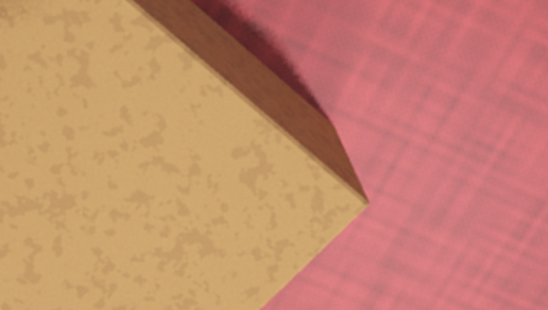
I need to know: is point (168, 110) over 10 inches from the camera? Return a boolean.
false

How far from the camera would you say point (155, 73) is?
0.182 meters

